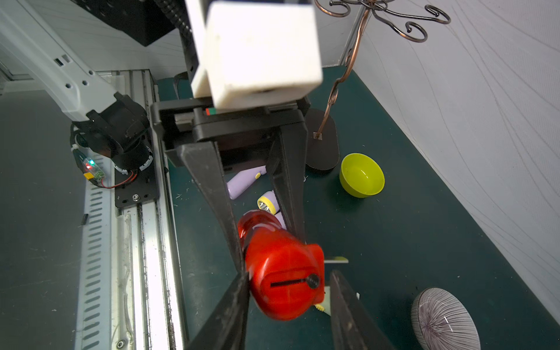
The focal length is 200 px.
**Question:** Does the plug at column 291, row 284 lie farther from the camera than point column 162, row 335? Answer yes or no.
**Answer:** no

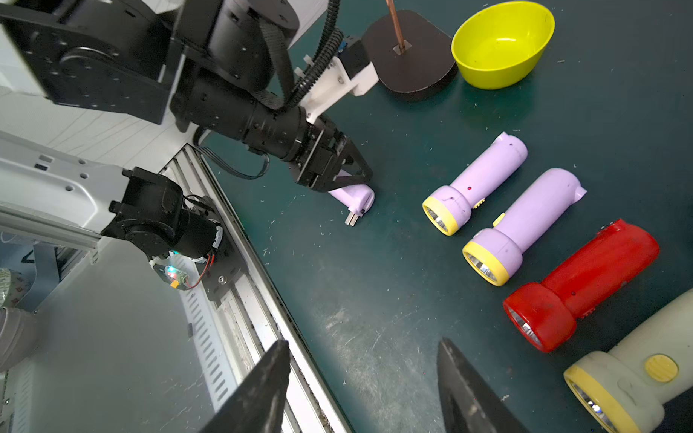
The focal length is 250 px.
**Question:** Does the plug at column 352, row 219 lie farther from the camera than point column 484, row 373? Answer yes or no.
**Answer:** yes

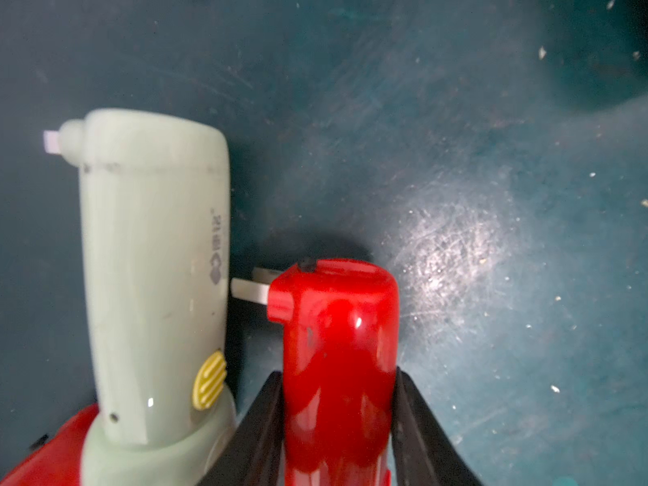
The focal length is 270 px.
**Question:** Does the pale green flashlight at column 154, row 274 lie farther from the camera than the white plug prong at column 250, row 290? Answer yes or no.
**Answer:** no

